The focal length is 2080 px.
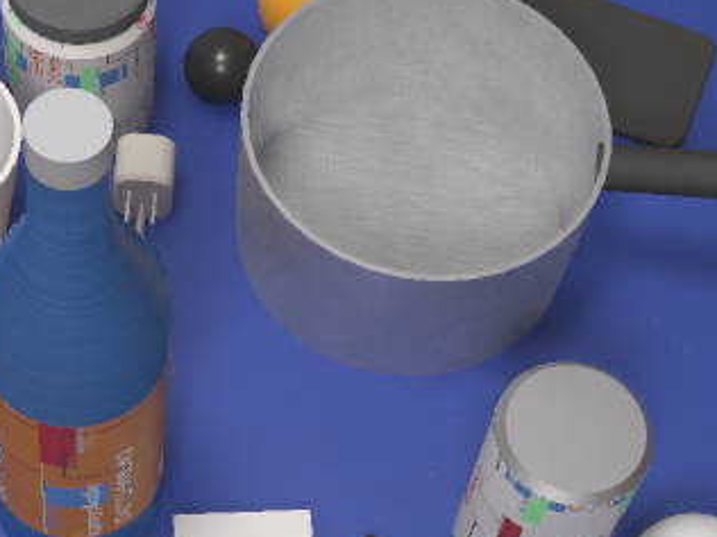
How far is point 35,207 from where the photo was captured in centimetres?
71.1

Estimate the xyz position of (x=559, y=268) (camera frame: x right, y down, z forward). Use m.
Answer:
(0.092, 0.000, 0.966)

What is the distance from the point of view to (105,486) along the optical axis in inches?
33.41

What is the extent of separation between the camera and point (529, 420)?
0.850m

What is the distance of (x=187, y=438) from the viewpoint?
3.163 feet

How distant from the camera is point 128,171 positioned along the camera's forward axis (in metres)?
0.991

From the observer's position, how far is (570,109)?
39.53 inches

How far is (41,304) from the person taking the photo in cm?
74.4

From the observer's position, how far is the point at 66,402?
77.7cm

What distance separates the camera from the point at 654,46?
3.606 ft
